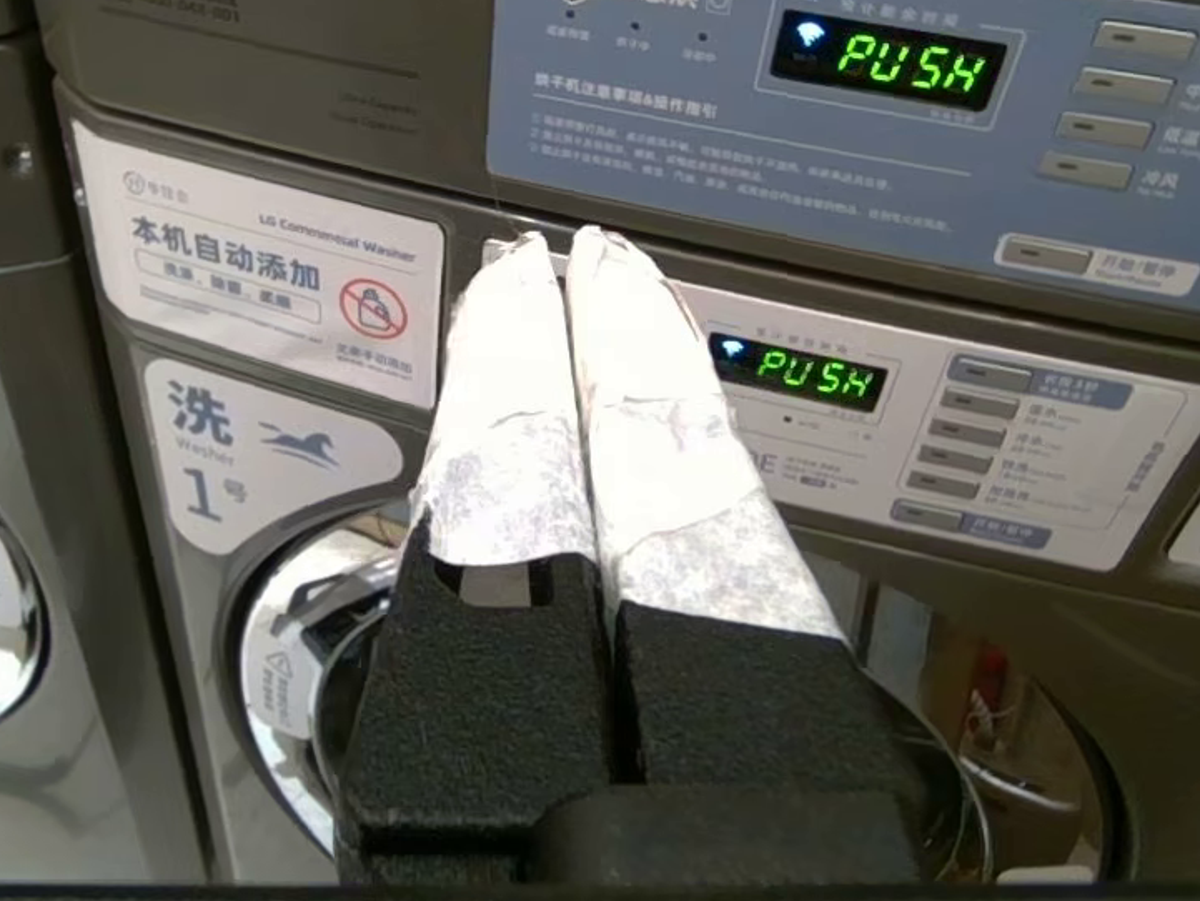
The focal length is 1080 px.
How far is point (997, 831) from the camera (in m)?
0.590
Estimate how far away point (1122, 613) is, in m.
0.465
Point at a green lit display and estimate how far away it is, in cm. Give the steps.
Pixel: (911, 62)
Edge pixels: (774, 43), (999, 79)
Size in pixels = √((999 - 774)² + (79 - 43)²) = 228 px
Real size ≈ 7.1 cm
Depth = focal length · real size / size in pixels = 1080 · 7.1 / 228 = 33.6 cm
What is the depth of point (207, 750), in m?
0.828
